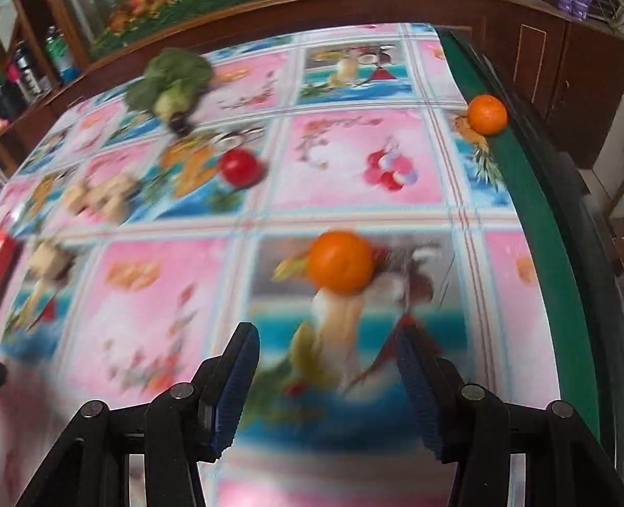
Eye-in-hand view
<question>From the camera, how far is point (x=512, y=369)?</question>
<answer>Approximately 0.130 m.</answer>
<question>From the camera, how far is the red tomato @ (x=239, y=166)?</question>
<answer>Approximately 0.223 m.</answer>
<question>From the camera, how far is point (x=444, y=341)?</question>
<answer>Approximately 0.147 m.</answer>
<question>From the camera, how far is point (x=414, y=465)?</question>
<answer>Approximately 0.116 m.</answer>
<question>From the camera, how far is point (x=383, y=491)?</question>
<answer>Approximately 0.112 m.</answer>
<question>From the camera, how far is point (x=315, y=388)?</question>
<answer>Approximately 0.147 m.</answer>
